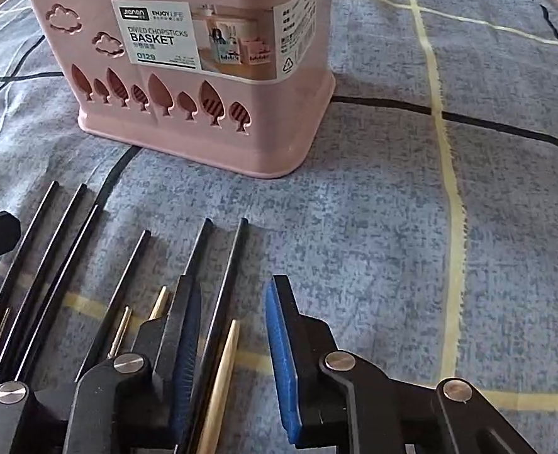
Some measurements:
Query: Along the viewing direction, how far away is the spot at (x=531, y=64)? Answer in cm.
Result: 23.6cm
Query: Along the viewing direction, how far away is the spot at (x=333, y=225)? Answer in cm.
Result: 16.6cm
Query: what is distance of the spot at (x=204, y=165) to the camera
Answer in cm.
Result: 19.0cm
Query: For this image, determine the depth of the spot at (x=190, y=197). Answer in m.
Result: 0.176m
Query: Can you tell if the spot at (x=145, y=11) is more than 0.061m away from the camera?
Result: yes
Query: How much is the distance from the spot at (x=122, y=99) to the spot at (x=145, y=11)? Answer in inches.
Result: 2.6in
